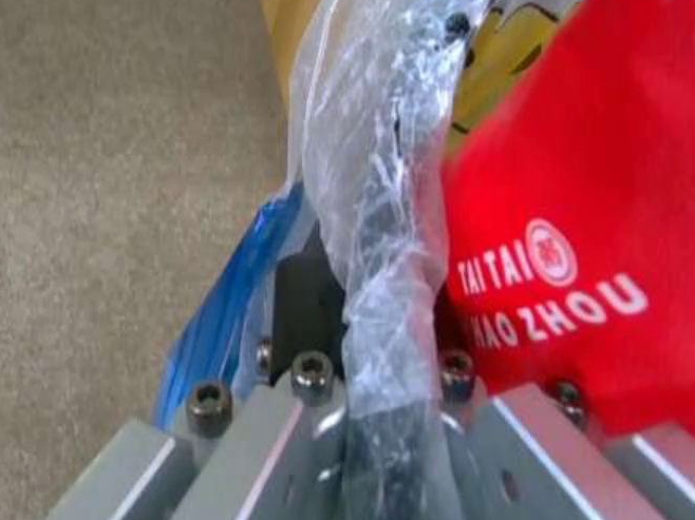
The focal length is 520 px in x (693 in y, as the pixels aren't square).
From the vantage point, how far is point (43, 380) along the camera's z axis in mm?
394

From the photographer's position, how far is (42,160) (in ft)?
1.550

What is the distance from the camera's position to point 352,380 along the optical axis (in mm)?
101

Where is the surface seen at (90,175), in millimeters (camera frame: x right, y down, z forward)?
(-250, -62, 485)

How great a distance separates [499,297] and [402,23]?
0.166 feet

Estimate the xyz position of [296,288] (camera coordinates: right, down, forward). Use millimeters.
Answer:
(-12, 5, 119)

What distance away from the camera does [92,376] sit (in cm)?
40.9

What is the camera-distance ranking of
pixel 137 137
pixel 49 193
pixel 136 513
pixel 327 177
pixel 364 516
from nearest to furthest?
1. pixel 136 513
2. pixel 364 516
3. pixel 327 177
4. pixel 49 193
5. pixel 137 137

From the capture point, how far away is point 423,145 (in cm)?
11.0

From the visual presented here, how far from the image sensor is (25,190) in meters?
0.454

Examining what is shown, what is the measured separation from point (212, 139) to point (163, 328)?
18.4 cm

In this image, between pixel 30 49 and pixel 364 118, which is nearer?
pixel 364 118

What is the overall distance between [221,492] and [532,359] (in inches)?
2.99

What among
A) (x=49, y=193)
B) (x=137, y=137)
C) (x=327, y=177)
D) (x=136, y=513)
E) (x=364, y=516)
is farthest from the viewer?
(x=137, y=137)

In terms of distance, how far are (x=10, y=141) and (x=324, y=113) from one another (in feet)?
1.554

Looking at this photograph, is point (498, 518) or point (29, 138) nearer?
point (498, 518)

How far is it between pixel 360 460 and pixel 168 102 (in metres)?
0.528

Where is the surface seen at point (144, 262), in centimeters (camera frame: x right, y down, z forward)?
(-18.9, 0.1, 46.9)

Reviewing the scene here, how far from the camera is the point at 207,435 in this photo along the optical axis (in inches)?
3.72

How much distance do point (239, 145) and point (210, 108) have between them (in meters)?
0.048

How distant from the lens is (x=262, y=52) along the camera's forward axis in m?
0.651

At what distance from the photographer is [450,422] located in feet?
0.326

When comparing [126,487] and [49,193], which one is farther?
[49,193]
